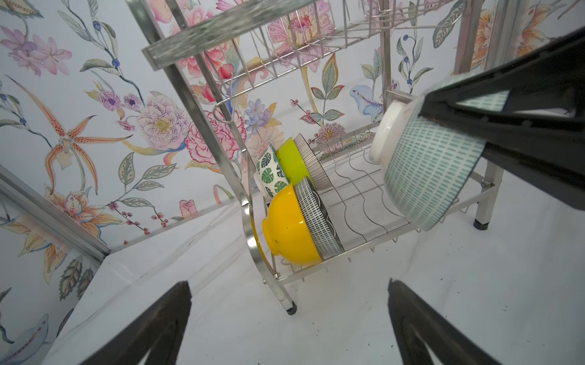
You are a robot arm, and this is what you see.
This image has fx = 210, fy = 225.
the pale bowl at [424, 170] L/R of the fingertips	right
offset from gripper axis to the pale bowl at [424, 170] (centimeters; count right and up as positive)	[8, 4]
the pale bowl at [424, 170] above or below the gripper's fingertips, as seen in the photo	above
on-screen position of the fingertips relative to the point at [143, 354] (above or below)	above
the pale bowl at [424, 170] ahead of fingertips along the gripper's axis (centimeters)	5
